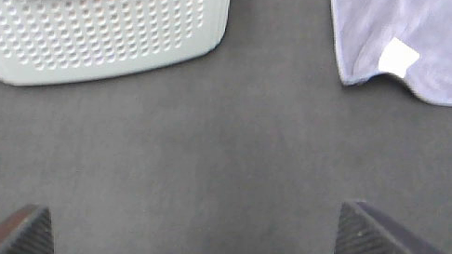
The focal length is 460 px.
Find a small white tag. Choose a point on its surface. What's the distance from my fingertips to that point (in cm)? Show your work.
Where the fingertips would meet: pixel (193, 235), depth ≈ 12.1 cm
Small white tag: pixel (398, 56), depth ≈ 42.8 cm
Ahead = object depth - fingertip depth = 42.8 - 12.1 = 30.7 cm
Right of the fingertips ≈ 19.0 cm
Down from the fingertips ≈ -8.6 cm
Total distance = sqrt(ahead^2 + right^2 + down^2) = sqrt(30.7^2 + 19.0^2 + (-8.6)^2) = 37.1 cm
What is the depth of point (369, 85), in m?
0.437
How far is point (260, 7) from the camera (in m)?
0.485
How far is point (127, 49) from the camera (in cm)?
39.8
